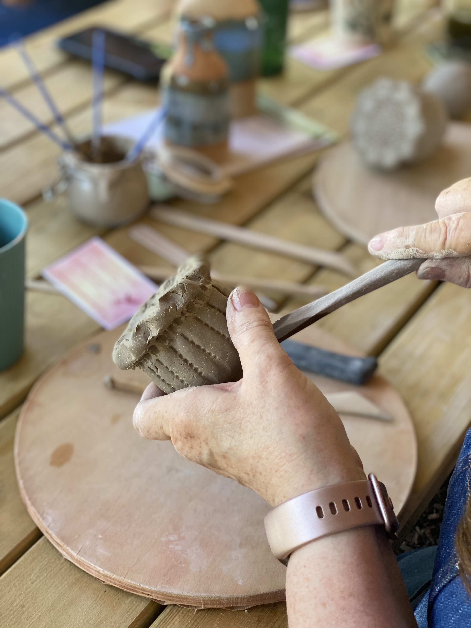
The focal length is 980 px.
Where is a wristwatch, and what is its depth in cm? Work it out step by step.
Location: (328, 515)
Edge pixels: (265, 531), (390, 497)
Size in pixels = sqrt((390 - 265)^2 + (531 - 497)^2) = 130 px
Real size: about 6.8 cm
Depth = focal length * real size / size in pixels = 980 * 6.8 / 130 = 51.3 cm
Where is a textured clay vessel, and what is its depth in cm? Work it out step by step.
Location: (182, 333)
Edge pixels: (158, 387), (208, 266)
Size in pixels = sqrt((208 - 158)^2 + (387 - 266)^2) = 131 px
Real size: about 7.5 cm
Depth = focal length * real size / size in pixels = 980 * 7.5 / 131 = 56.1 cm
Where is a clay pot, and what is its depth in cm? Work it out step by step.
Location: (197, 92)
Edge pixels: (192, 22), (201, 151)
Size in pixels = sqrt((201 - 192)^2 + (151 - 22)^2) = 129 px
Real size: about 11.8 cm
Depth = focal length * real size / size in pixels = 980 * 11.8 / 129 = 89.6 cm
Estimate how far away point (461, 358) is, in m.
0.733
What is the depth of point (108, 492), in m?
0.605
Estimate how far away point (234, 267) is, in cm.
81.5
